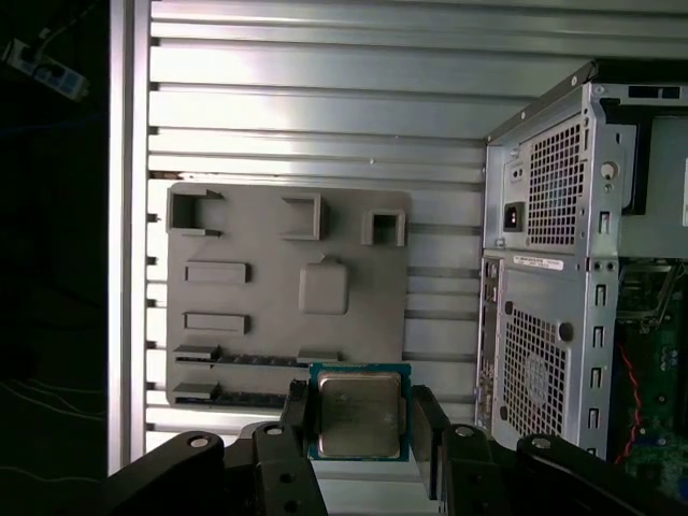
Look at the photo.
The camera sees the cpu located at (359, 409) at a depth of 153 mm.
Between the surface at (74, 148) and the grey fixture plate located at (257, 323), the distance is 1141 mm.
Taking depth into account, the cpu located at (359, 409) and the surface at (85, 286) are 1333 mm apart.
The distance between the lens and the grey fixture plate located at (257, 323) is 391 mm.
